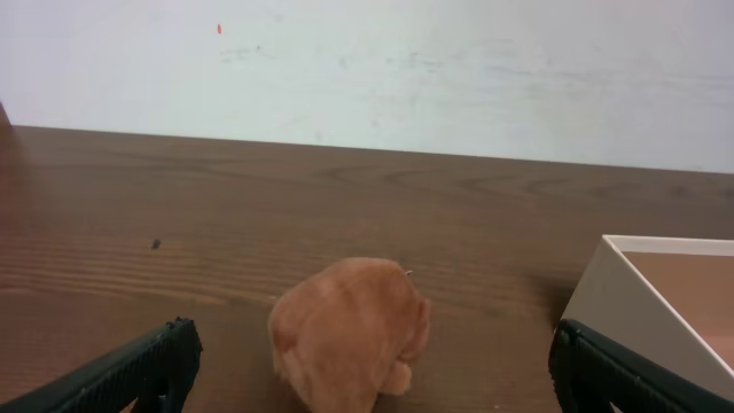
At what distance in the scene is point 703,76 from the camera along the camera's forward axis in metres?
0.538

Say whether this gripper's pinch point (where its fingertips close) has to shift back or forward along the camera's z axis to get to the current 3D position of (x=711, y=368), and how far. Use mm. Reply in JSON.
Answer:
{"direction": "forward", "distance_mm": 83}

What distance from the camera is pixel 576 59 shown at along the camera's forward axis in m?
0.525

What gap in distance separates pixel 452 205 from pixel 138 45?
19.71 inches

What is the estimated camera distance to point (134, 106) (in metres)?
0.578

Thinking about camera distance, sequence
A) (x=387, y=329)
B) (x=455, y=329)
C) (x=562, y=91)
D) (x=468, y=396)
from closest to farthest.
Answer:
(x=387, y=329)
(x=468, y=396)
(x=455, y=329)
(x=562, y=91)

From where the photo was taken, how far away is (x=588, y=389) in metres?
0.074

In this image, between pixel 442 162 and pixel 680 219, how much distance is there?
12.87 inches

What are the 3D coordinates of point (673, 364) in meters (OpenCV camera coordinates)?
(0.165, 0.085, 0.199)

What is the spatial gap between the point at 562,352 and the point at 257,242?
342 millimetres

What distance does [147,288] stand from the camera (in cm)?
32.3

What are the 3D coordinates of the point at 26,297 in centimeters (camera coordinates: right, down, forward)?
(-28.3, 7.5, 30.5)

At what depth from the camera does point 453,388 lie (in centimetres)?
26.4

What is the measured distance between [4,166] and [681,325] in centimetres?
71.5

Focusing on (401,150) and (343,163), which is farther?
(401,150)

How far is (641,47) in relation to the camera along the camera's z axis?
517 mm

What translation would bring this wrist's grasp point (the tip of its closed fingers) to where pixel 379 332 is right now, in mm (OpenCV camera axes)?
(7, 40, 124)

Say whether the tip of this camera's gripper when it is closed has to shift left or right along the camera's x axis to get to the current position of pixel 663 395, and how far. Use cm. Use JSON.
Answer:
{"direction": "right", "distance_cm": 4.8}

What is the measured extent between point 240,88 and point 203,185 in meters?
0.171

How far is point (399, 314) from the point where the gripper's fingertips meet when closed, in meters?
0.145

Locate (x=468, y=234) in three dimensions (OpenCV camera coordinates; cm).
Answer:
(11.4, 3.1, 42.6)

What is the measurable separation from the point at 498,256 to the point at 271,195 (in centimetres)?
27.8

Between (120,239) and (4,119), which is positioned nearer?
(120,239)

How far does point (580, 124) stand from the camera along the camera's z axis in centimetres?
57.6

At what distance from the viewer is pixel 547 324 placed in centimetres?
32.1

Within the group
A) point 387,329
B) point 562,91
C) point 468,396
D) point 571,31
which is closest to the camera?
point 387,329

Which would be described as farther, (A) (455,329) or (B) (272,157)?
(B) (272,157)
